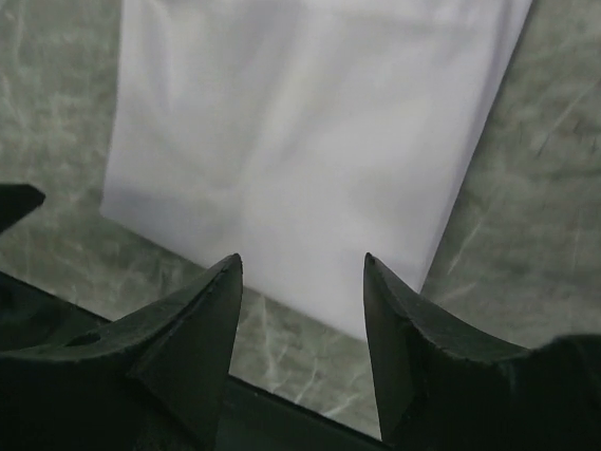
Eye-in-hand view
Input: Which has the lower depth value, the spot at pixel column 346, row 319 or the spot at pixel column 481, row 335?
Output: The spot at pixel column 481, row 335 is nearer.
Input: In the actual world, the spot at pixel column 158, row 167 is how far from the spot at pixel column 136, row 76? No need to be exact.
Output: approx 6 cm
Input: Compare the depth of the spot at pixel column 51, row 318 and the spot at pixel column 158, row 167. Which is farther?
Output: It's the spot at pixel column 51, row 318.
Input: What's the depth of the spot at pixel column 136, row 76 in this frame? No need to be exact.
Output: Somewhere near 27 cm.
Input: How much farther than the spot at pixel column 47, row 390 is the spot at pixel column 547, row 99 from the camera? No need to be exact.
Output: About 13 cm.
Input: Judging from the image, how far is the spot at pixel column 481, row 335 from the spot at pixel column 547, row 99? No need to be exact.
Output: It's about 14 cm.
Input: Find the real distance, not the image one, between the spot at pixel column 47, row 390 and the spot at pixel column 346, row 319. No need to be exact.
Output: It comes to 21 cm.
